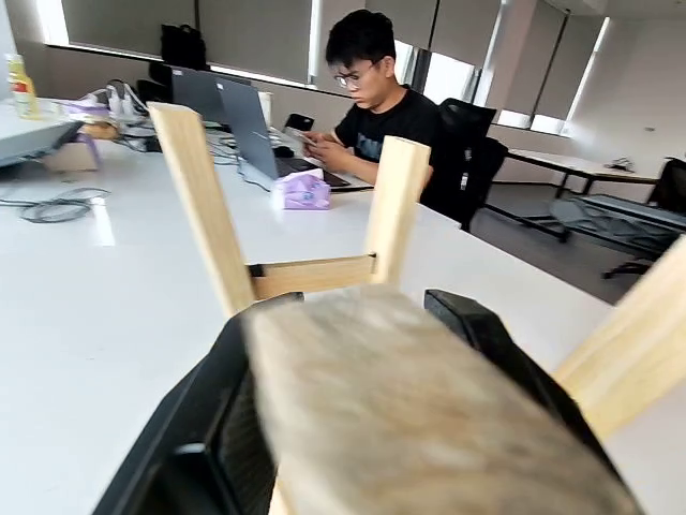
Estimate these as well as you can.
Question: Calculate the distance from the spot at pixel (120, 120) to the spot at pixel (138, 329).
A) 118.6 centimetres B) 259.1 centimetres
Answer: A

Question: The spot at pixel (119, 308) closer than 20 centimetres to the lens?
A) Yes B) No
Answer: B

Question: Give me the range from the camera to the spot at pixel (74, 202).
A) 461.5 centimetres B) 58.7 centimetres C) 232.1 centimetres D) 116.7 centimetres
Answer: B

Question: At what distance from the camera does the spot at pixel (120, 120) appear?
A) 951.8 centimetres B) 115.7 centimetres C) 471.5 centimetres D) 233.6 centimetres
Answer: B

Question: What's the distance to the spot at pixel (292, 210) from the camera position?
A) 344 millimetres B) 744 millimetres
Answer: B

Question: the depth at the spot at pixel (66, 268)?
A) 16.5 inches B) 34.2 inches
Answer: A

